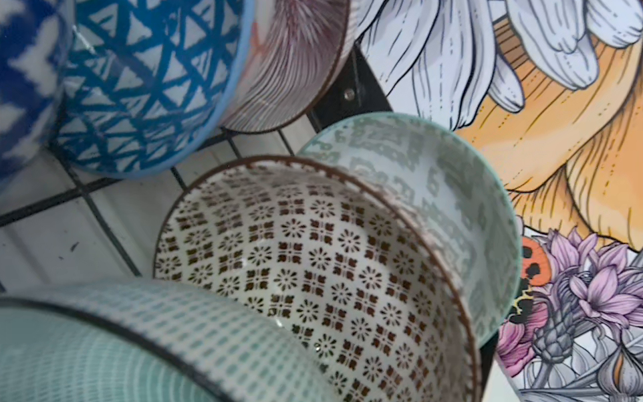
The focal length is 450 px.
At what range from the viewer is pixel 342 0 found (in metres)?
0.176

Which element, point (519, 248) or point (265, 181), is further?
point (519, 248)

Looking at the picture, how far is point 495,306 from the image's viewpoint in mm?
193

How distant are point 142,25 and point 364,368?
0.156m

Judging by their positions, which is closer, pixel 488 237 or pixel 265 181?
pixel 265 181

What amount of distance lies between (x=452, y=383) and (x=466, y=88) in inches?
10.29

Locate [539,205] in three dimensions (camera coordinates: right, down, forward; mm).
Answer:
(180, 4, 351)

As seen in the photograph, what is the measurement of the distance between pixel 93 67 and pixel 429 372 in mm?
167

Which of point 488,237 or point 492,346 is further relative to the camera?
point 492,346

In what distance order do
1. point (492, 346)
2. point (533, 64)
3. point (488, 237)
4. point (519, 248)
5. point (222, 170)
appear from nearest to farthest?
point (222, 170) < point (519, 248) < point (488, 237) < point (492, 346) < point (533, 64)

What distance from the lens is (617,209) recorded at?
321 millimetres

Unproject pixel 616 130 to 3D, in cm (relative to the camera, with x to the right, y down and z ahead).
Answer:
(21.3, -4.7, 30.3)

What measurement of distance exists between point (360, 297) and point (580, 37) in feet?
0.780

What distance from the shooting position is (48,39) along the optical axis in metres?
0.095

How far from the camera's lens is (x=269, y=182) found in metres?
0.151

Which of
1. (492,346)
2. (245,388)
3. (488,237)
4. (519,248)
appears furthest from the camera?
(492,346)

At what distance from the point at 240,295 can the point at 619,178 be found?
0.289m

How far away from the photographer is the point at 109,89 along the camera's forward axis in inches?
7.48

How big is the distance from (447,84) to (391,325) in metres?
0.225

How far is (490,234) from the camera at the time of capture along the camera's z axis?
0.206 metres

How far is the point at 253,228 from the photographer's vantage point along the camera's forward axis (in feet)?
0.592

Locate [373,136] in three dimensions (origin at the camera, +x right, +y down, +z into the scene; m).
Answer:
(0.025, -0.027, 0.210)

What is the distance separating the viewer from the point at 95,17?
194 mm
